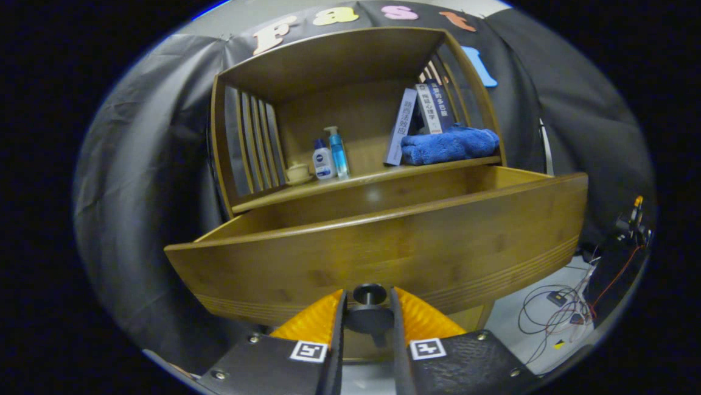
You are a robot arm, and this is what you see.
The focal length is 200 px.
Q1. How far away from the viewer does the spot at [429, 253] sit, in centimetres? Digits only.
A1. 13.7

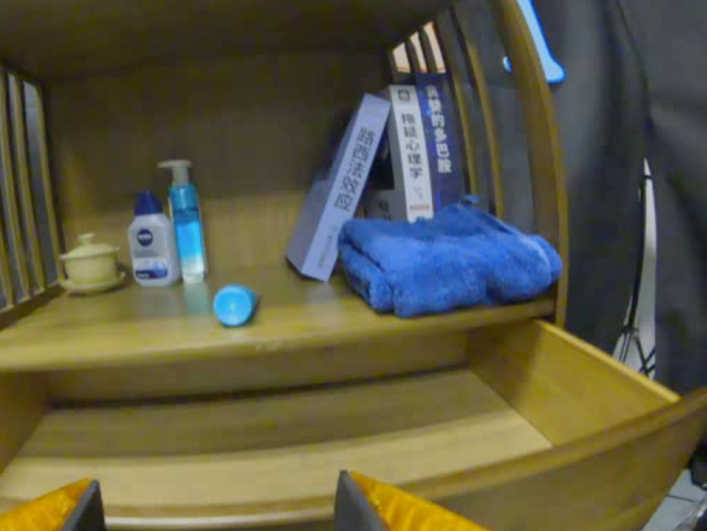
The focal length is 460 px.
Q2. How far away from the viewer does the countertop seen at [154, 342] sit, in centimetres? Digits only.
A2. 31.4

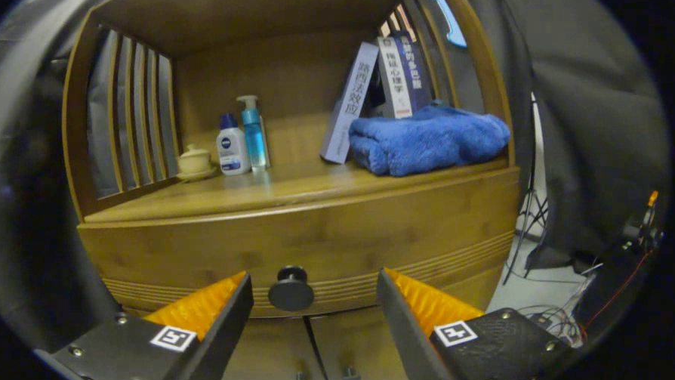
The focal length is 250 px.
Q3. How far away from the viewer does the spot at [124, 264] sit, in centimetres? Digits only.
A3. 17.5

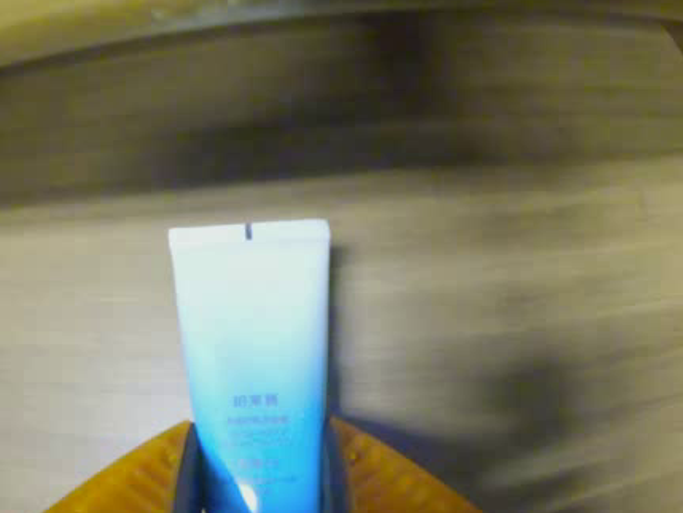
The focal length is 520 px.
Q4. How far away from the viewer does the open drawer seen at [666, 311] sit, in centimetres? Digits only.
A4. 18.5

